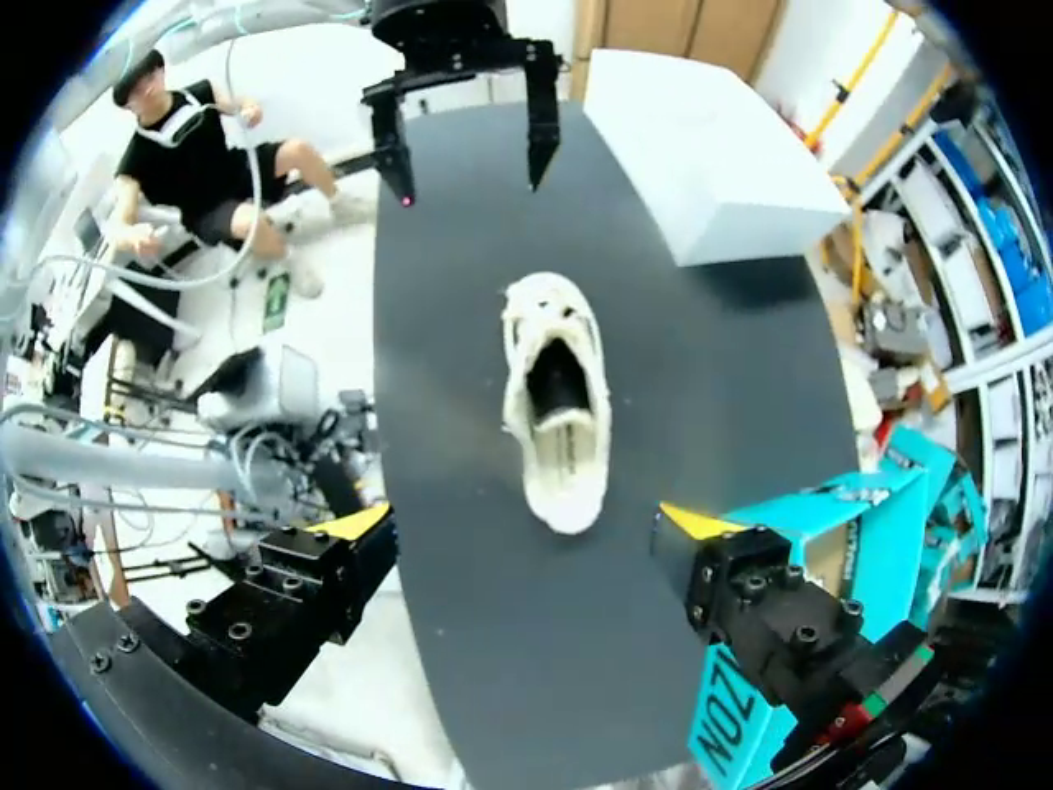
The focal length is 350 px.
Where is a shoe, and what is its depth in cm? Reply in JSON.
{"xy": [556, 402], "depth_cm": 29.4}
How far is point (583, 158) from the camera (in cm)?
45.4
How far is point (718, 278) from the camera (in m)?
0.412
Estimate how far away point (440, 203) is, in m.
0.435
